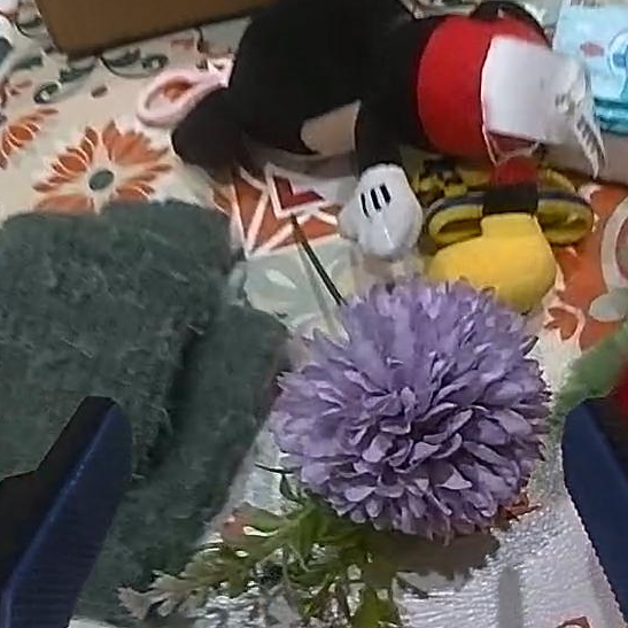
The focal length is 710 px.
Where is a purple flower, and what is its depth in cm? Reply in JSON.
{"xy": [412, 418], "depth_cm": 13.4}
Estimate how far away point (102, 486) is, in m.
0.097
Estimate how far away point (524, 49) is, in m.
0.172
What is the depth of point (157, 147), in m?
0.250
